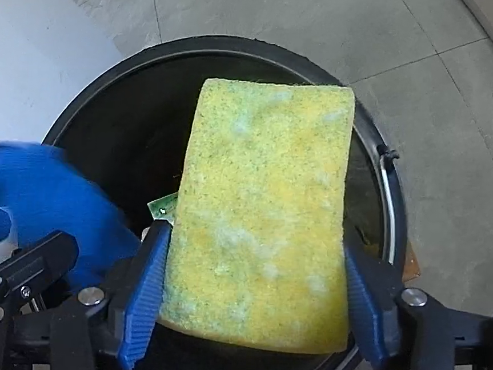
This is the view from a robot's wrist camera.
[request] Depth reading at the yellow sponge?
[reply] 10.6 centimeters
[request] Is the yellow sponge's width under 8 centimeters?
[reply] yes
